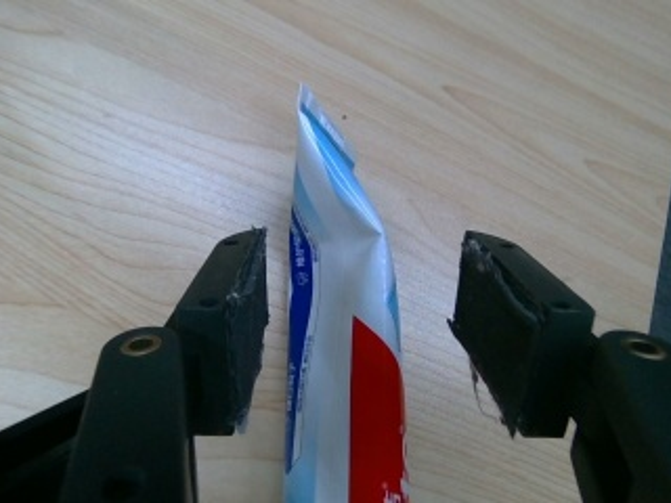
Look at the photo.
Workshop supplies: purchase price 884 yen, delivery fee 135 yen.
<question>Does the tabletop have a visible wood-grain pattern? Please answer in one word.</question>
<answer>Yes</answer>
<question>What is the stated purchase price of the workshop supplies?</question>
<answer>884 yen</answer>
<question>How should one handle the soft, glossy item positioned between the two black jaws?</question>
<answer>Squeeze its sides gently.</answer>
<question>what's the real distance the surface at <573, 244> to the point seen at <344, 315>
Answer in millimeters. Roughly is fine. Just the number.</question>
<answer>123</answer>
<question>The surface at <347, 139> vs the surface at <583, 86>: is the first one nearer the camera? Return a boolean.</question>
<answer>True</answer>
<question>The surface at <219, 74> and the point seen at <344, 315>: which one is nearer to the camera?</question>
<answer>point seen at <344, 315></answer>
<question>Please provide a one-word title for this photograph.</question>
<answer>Grasping</answer>
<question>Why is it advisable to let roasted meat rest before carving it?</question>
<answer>Resting helps the meat retain its juices when it is carved.</answer>
